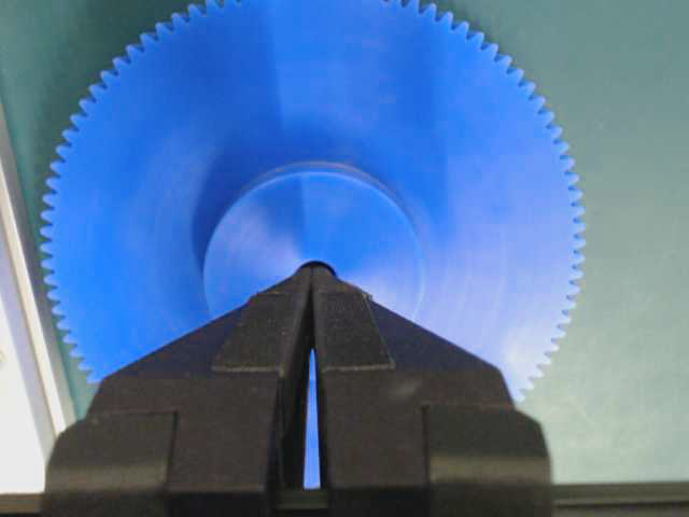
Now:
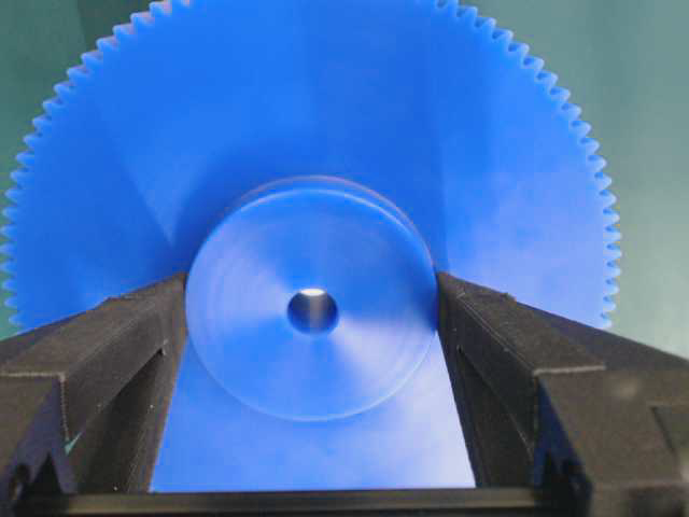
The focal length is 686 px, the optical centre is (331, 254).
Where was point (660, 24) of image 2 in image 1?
out of view
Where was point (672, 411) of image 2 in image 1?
on the gripper
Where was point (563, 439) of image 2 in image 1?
on the gripper
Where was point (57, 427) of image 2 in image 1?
on the gripper
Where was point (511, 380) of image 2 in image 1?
on the gripper
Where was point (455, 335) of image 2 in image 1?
on the gripper
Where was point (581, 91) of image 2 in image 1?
out of view
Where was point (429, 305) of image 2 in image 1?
moved
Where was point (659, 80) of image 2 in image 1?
out of view
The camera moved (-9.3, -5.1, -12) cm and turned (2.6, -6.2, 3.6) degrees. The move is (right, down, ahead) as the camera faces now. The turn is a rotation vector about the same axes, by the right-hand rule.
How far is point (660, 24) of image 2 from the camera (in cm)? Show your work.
Match in image 1: out of view, so can't triangulate
Estimated depth ≈ 29.2 cm
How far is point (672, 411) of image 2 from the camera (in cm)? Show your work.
Match in image 1: it moves with the camera, so can't triangulate
Estimated depth ≈ 8.9 cm
